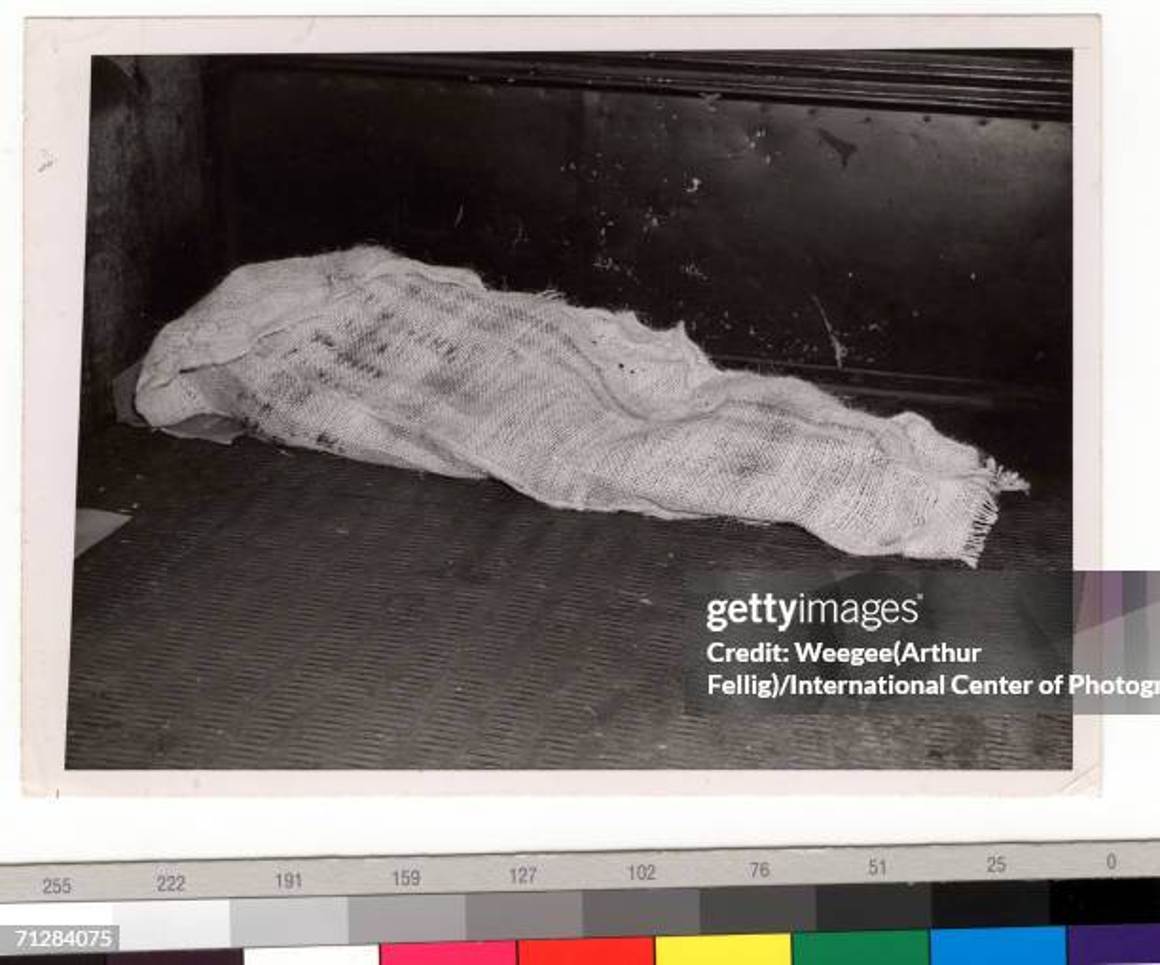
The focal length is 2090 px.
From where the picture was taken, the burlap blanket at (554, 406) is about 3.7 m away.
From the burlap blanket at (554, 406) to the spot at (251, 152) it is 0.8 m.
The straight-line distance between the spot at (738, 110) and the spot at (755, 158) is 0.1 m.
